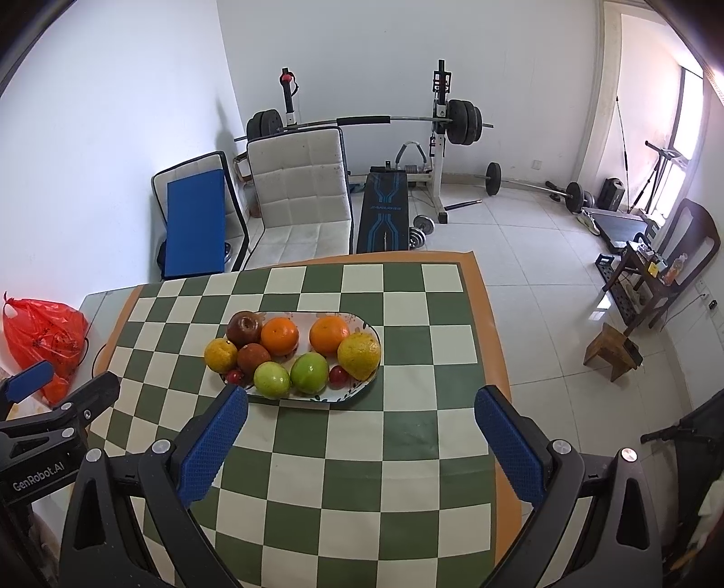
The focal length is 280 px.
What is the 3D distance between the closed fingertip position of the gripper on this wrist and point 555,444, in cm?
9.0

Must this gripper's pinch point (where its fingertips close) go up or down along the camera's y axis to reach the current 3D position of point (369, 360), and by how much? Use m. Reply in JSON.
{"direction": "down", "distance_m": 0.038}

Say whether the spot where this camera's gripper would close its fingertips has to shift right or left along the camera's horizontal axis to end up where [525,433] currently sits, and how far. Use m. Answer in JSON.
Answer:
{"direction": "right", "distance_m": 0.054}

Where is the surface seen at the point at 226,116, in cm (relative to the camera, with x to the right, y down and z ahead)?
(-98.5, -141.7, 153.6)

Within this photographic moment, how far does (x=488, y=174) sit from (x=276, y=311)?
2330 mm

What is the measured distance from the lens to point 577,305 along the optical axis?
4.385 feet

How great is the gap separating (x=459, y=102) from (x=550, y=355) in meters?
1.60

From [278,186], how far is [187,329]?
80.3 centimetres

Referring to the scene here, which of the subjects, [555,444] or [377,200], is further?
[377,200]

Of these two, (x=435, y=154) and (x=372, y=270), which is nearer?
(x=372, y=270)

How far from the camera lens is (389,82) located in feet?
5.00

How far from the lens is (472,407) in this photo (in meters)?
0.39

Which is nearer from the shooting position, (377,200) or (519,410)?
(519,410)

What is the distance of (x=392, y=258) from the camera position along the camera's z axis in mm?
590

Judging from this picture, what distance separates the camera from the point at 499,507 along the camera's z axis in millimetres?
281

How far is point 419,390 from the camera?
1.350ft

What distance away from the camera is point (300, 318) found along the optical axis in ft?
1.59

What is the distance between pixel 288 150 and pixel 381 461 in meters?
1.10

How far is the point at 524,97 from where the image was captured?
147.7 centimetres

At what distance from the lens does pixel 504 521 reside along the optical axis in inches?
10.47

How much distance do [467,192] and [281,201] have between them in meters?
1.71

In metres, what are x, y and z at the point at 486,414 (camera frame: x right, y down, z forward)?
(0.051, 0.044, 0.098)

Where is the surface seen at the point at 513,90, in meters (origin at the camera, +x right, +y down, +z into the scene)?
(1.227, -1.719, 1.449)

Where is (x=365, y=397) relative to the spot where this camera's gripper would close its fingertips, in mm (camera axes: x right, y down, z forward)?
(8, 103, 283)

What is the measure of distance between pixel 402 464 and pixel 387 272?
14.42 inches

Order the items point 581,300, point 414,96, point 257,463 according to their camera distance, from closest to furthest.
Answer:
point 257,463, point 581,300, point 414,96

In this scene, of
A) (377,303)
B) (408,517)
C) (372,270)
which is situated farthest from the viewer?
(372,270)
